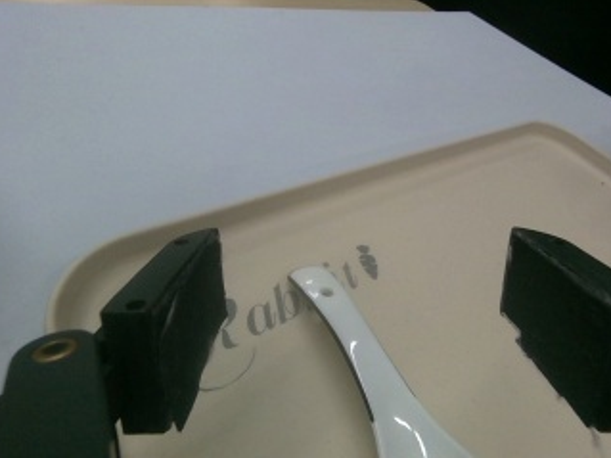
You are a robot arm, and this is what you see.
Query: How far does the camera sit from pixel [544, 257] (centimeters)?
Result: 8.2 cm
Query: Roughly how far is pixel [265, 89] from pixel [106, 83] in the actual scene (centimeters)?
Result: 9.8 cm
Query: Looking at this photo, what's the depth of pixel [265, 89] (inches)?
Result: 11.3 in
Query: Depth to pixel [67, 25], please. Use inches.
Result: 11.1 in
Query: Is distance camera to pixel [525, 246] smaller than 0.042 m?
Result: nope
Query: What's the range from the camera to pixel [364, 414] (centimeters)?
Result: 14.6 cm
